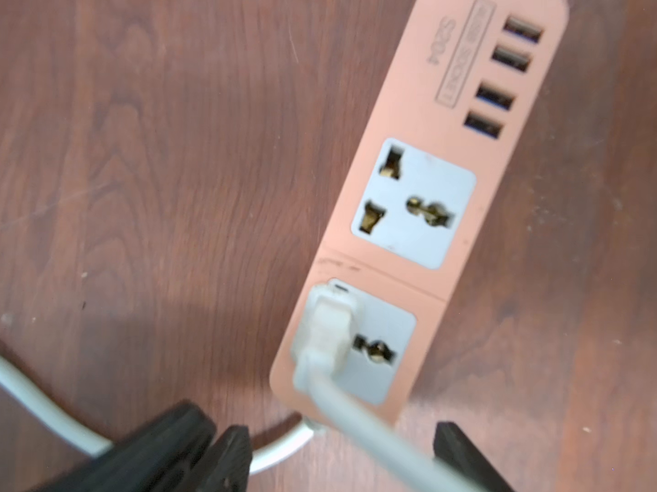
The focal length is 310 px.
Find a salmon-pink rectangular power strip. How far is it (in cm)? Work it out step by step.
Location: (475, 52)
Opposite edges: (348, 173), (480, 227)
Span in the image = sqrt((480 - 348)^2 + (227 - 173)^2) = 143 px
Real span ≈ 4.6 cm
Distance = focal length * real span / span in the image = 310 * 4.6 / 143 = 10.0 cm
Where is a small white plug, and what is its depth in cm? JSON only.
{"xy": [332, 343], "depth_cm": 9.3}
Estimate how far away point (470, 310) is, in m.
0.141
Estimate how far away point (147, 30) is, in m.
0.143
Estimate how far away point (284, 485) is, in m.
0.146
